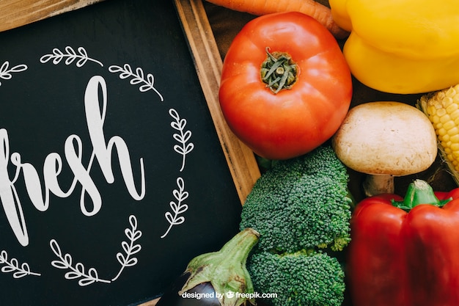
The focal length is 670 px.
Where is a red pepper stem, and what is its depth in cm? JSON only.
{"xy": [419, 196], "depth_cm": 38.0}
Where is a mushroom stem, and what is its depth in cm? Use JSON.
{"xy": [378, 184], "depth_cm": 40.8}
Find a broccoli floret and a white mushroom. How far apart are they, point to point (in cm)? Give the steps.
Broccoli floret: at (300, 204), depth ≈ 38.1 cm
White mushroom: at (386, 143), depth ≈ 37.3 cm
Gap across the image ≈ 5.8 cm
Depth gap = 38.1 - 37.3 = 0.8 cm
Distance = √(gap across the image² + depth gap²) = √(5.8² + 0.8²) = 5.9 cm
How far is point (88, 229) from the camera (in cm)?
39.9
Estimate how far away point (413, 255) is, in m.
0.376
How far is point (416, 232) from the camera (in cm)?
37.0
